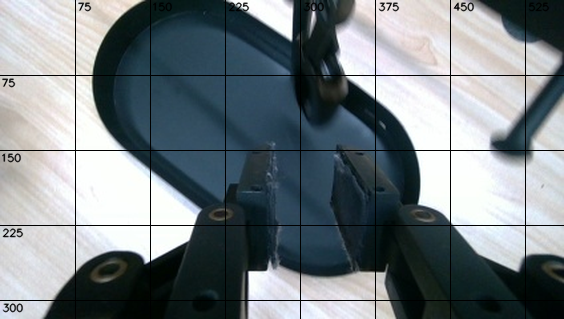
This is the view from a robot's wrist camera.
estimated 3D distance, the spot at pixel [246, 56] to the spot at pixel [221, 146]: 9 centimetres.
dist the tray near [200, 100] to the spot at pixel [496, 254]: 29 centimetres.
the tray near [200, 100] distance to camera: 27 centimetres.
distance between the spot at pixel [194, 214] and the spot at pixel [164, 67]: 14 centimetres.
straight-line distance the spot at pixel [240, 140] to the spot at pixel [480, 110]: 22 centimetres.
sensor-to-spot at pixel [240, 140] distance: 26 centimetres.
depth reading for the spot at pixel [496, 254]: 25 centimetres.
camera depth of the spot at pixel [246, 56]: 27 centimetres.
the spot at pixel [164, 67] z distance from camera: 27 centimetres.
